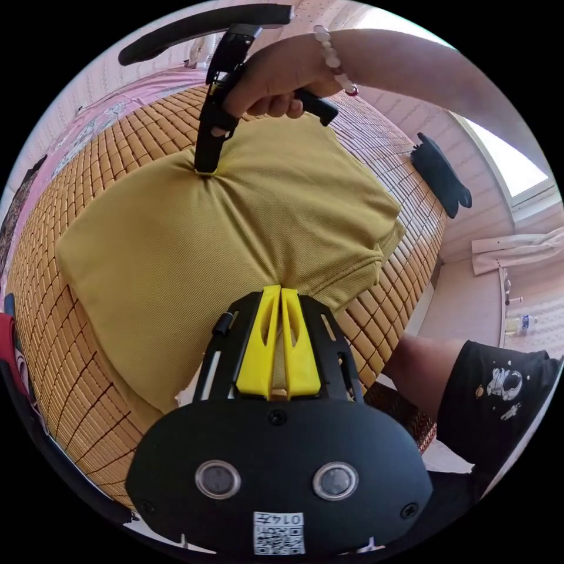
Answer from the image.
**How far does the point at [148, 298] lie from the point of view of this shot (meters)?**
0.136 m

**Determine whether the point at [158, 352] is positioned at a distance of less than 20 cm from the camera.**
Yes

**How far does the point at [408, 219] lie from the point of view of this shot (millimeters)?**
280 mm

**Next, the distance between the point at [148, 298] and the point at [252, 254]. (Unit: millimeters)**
121 mm

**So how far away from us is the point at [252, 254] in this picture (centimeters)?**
17.0 cm

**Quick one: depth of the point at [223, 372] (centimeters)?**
6.4 cm

